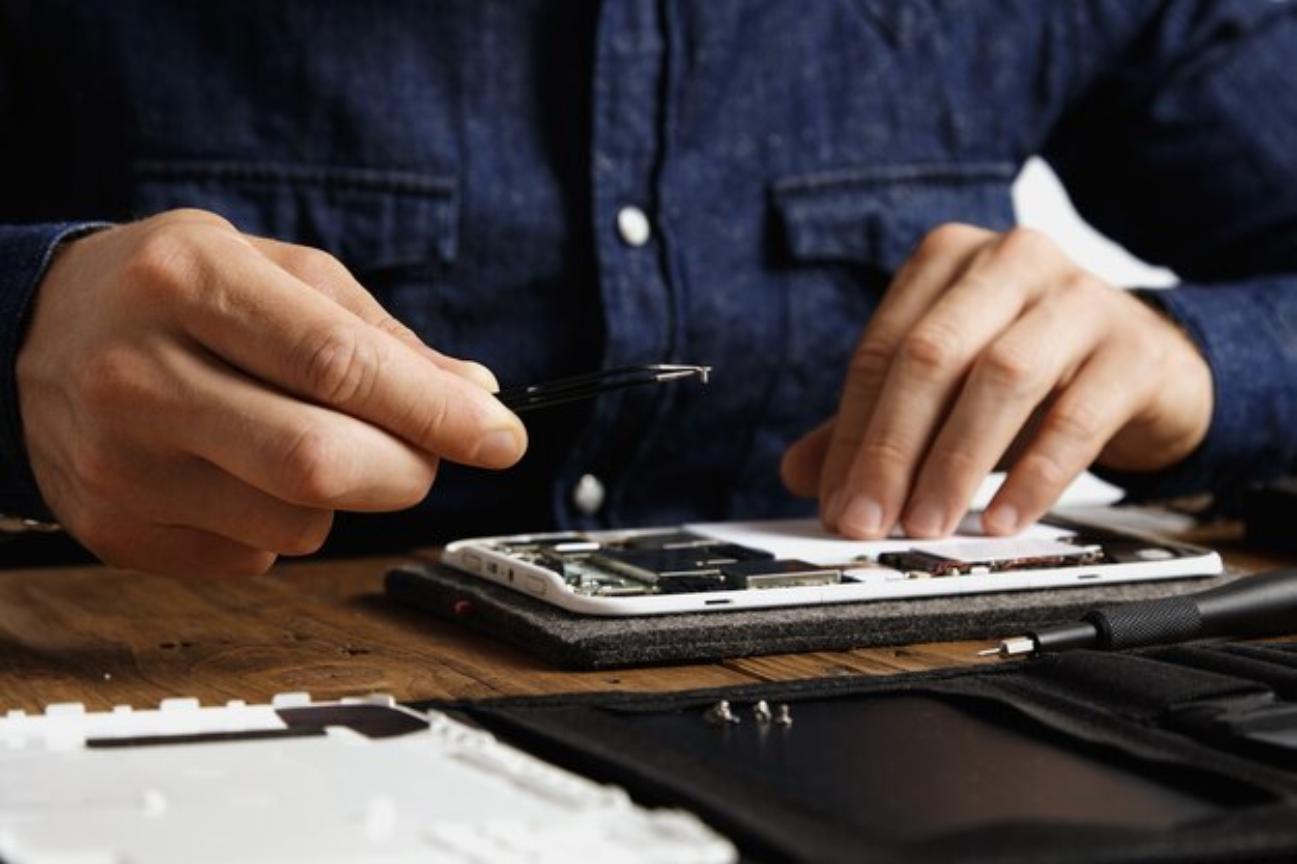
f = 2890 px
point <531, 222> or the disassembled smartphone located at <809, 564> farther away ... Point <531, 222>
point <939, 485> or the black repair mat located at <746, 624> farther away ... Point <939, 485>
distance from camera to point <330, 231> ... 95 cm
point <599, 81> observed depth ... 94 cm
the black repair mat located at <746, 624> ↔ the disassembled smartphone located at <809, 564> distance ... 5 cm
